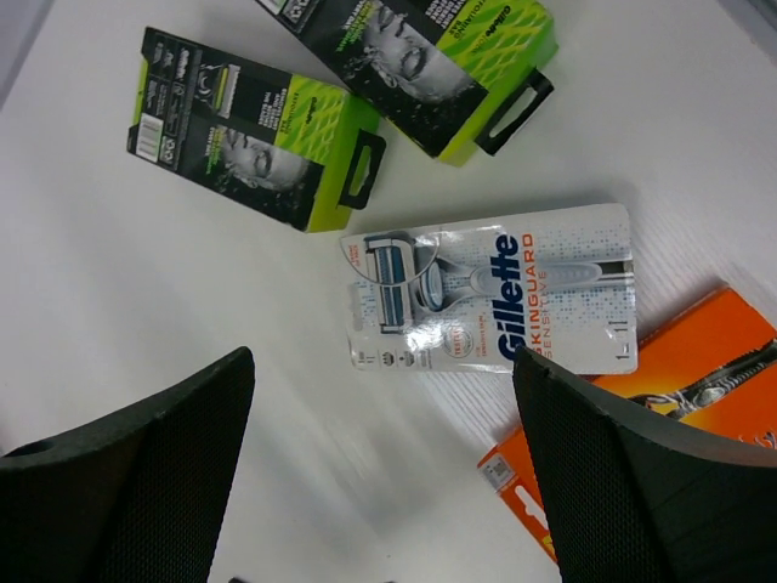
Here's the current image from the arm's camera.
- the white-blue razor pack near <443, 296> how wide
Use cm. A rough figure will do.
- Width-wise, the white-blue razor pack near <443, 296> comes in at 10cm.
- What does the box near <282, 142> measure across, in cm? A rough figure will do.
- The width of the box near <282, 142> is 9cm.
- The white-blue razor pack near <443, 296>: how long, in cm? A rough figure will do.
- The longest side of the white-blue razor pack near <443, 296> is approximately 19cm.
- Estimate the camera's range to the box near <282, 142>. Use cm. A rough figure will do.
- The z-distance from the camera to the box near <282, 142> is 32cm.
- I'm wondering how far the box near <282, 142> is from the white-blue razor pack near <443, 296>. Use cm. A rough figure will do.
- Between the white-blue razor pack near <443, 296> and the box near <282, 142>, the distance is 15cm.
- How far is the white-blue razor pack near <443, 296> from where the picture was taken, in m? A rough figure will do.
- The white-blue razor pack near <443, 296> has a depth from the camera of 0.33m.
